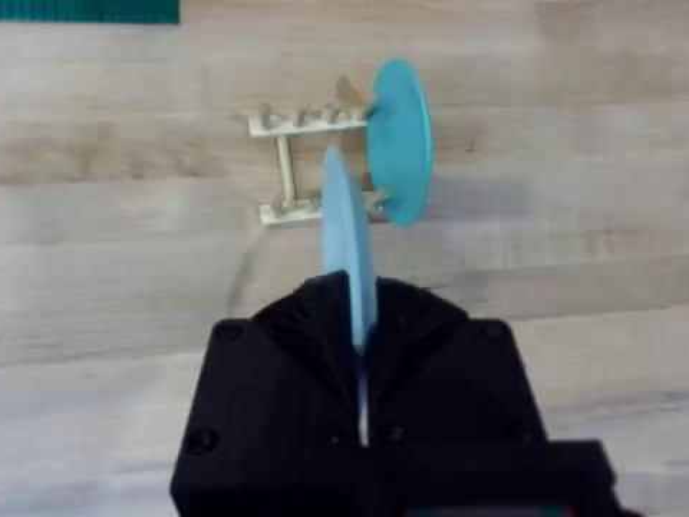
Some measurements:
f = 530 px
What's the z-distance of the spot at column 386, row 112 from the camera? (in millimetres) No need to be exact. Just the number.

378

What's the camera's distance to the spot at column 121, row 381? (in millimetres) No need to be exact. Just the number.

410

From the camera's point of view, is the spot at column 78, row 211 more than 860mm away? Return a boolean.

false

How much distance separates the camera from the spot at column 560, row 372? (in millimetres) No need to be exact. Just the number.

450

